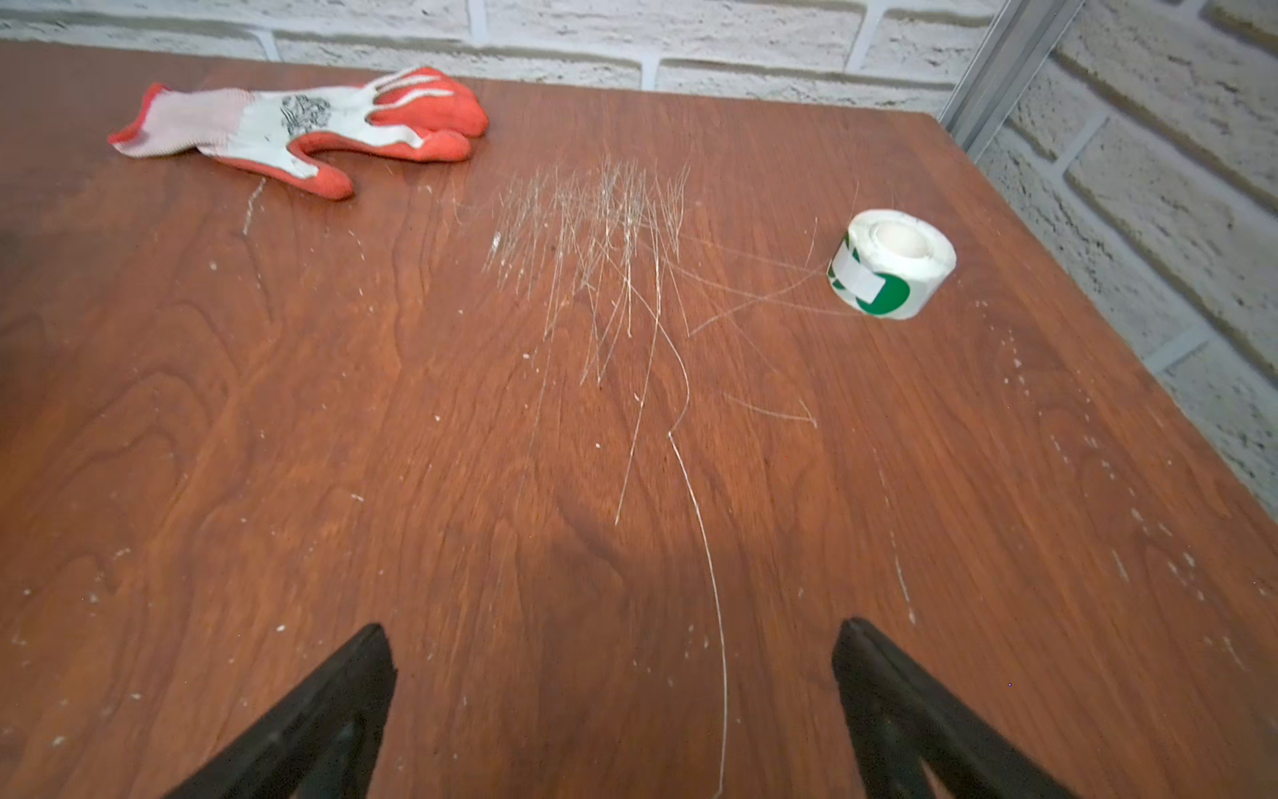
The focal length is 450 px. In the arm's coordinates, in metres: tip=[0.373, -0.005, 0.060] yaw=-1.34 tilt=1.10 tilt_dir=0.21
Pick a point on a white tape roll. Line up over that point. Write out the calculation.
White tape roll: at (892, 264)
Spot straight below the gripper: (602, 678)
Error right in the image ≈ 0.143 m
Error up in the image ≈ 0.164 m
Image right, in the arm's axes = (cos(yaw), sin(yaw)) = (cos(-1.34), sin(-1.34)) = (0.229, -0.973)
Image up, in the arm's axes = (-sin(yaw), cos(yaw)) = (0.973, 0.229)
Move = error right × image right + error up × image up = 0.143 × (0.229, -0.973) + 0.164 × (0.973, 0.229) = (0.192, -0.102) m
Goal = tip + move = (0.373, -0.005) + (0.192, -0.102) = (0.565, -0.107) m
Length of the move = √(0.192² + (-0.102)²) = 0.217 m
Already lined up (within 0.02 m)? 0.217 ≥ 0.02, so no
